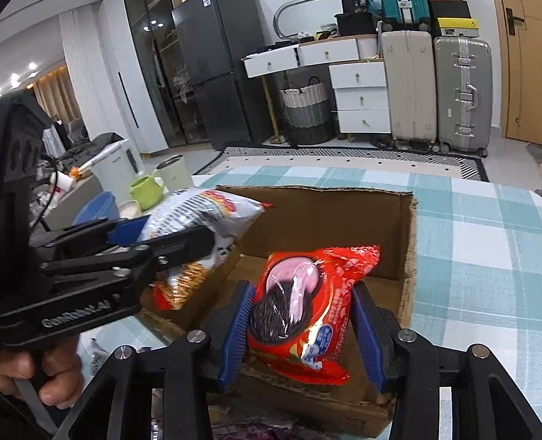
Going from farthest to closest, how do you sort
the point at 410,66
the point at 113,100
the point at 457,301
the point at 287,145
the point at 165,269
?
1. the point at 113,100
2. the point at 287,145
3. the point at 410,66
4. the point at 457,301
5. the point at 165,269

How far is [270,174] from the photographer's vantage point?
57.8cm

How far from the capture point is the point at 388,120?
165.2 cm

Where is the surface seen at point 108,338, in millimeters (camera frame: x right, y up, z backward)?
(-257, -178, -304)

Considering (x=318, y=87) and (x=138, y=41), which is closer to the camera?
(x=318, y=87)

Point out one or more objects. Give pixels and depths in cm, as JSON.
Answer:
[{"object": "red cookie packet", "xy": [310, 307], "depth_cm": 9.5}, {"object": "open cardboard box", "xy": [410, 237], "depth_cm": 15.5}]

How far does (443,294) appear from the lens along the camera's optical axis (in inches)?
8.98

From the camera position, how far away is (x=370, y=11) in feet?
4.131

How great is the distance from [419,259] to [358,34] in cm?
185.5

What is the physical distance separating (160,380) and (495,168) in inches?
80.06

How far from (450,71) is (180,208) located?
182.4cm

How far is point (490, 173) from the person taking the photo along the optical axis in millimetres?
1215

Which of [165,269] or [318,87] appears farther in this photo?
[318,87]

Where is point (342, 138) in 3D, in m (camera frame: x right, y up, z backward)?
(0.621, 0.727, -2.133)

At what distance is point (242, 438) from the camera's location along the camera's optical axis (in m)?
0.121

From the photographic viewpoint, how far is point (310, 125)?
2130 millimetres

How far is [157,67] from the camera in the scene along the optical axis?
261.0 cm

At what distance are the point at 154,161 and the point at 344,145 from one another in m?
2.734
